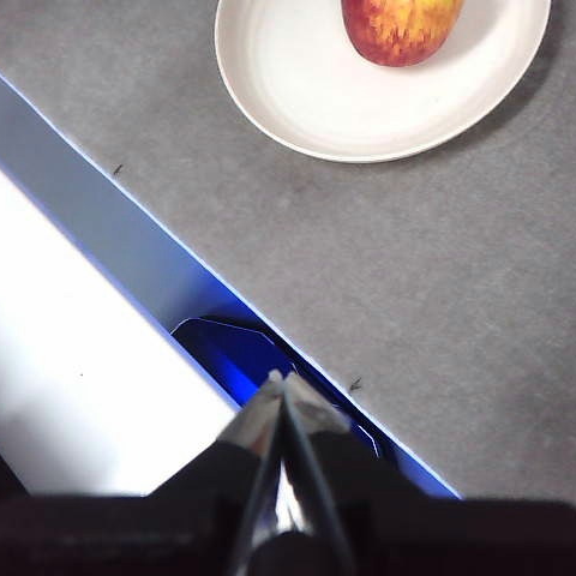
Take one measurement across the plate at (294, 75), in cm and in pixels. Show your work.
True size ≈ 17.4 cm
Edges: (223, 81), (517, 81)
Size in the image = 517 − 223 = 294 px
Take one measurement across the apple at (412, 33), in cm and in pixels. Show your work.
True size ≈ 5.6 cm
Edges: (348, 33), (448, 33)
Size in the image = 448 − 348 = 100 px
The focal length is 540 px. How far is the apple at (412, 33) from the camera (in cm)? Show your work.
Distance from the camera = focal length × true size ÷ size in the image = 540 × 5.6 ÷ 100 = 30.2 cm
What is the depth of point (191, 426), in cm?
33.1
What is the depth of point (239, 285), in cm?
34.0
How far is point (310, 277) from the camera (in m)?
0.331
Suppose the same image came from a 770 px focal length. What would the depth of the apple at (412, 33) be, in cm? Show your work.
Distance from the camera = focal length × true size ÷ size in the image = 770 × 5.6 ÷ 100 = 43.1 cm
